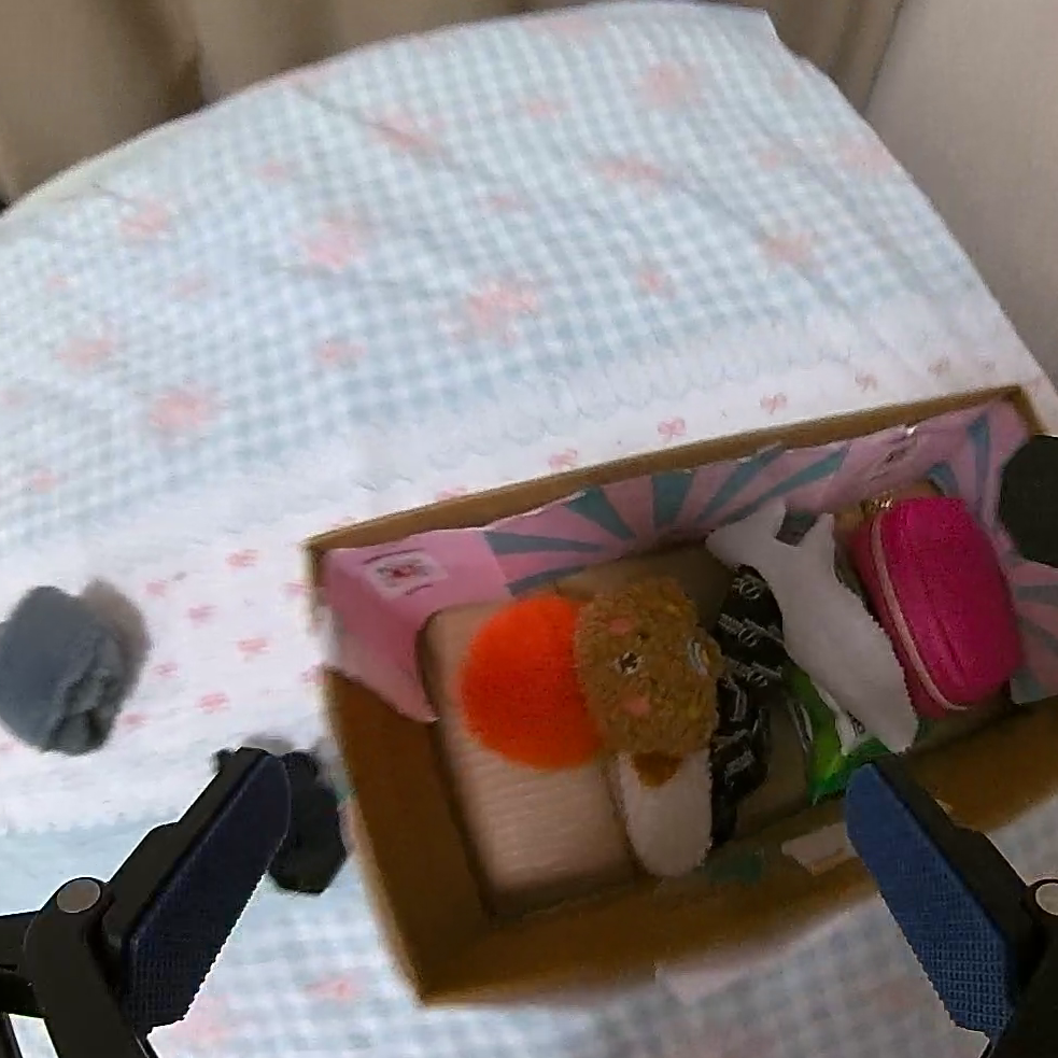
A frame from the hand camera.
Query: Sweeping across the image from its right edge, which of the grey rolled sock @ x=48, y=680 or the orange pompom would the gripper draw level with first? Answer in JSON.
Result: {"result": "the orange pompom"}
Query: Suppose the pink pouch is centered in the frame; which way should the camera turn to center the orange pompom instead, left or right? Answer in JSON.
Result: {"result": "left"}
Query: Which edge of the photo, left or right, is the pink pouch nearer to? Answer in JSON.
Result: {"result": "right"}
Query: If someone said the grey rolled sock @ x=48, y=680 is to the right of the brown plush toy in this photo, would they be right? Answer in JSON.
Result: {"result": "no"}
